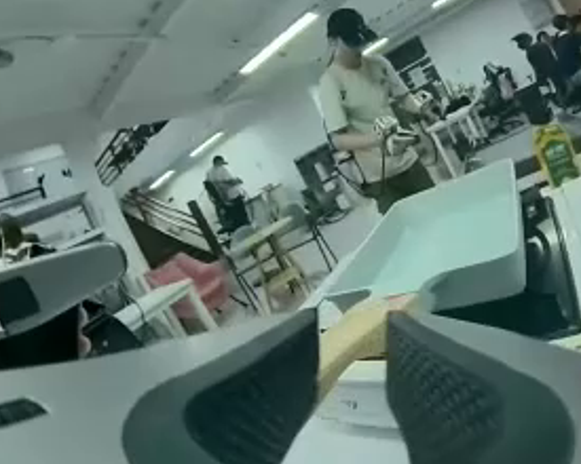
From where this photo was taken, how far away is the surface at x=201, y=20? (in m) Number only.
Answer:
2.97
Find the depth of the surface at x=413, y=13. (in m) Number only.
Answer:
4.09
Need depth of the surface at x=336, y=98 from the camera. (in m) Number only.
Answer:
1.48
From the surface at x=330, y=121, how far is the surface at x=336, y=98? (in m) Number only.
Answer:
0.12
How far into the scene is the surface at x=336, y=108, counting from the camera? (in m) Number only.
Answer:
1.49
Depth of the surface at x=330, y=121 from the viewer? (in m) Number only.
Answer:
1.51
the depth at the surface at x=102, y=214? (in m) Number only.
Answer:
3.57
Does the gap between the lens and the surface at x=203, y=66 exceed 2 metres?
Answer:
yes
